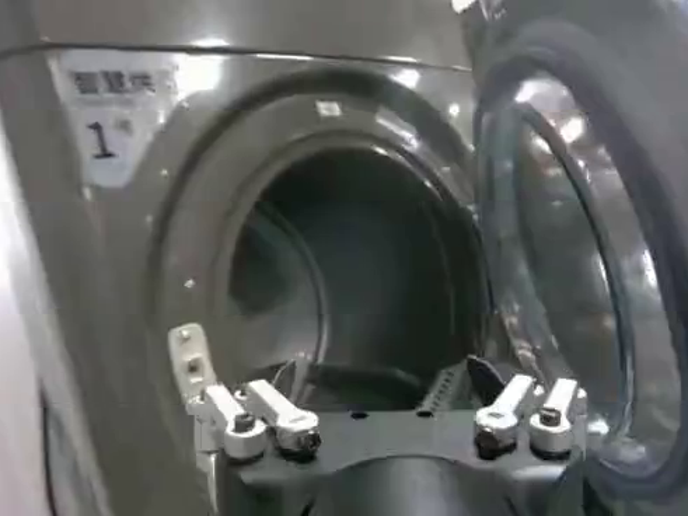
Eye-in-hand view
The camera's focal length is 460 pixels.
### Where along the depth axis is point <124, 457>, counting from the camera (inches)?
16.1 in

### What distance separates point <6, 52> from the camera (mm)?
396 mm

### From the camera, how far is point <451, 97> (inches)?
27.7 in

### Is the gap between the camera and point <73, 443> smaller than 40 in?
Yes

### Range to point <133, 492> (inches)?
16.2 in

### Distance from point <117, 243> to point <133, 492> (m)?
0.220 m

